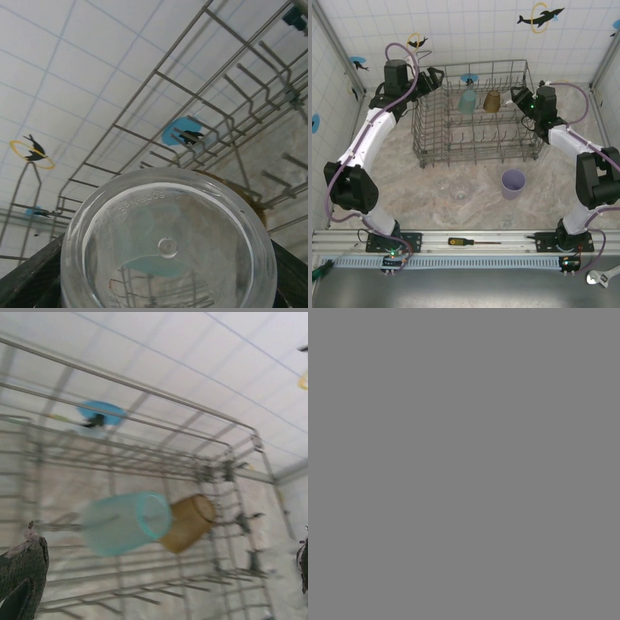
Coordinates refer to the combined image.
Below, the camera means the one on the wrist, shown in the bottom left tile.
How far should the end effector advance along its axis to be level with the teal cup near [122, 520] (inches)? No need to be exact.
Something like 6 in.
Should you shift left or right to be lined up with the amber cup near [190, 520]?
right
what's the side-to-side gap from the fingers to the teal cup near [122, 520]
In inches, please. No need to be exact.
Best guess: 2 in left.
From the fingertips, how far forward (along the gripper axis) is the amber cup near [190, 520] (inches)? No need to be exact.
Estimated 9 in.
